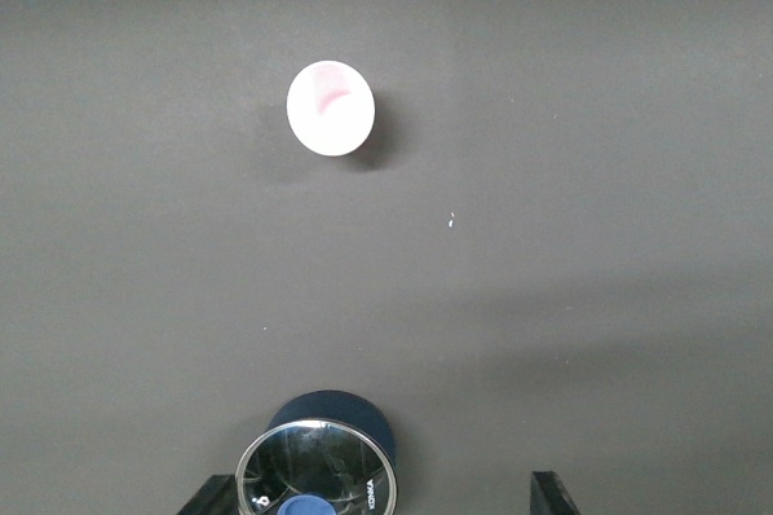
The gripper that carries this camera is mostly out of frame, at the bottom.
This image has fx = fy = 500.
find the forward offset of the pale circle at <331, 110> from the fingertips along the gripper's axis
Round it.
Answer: 14 in
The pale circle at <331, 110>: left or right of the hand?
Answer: Left
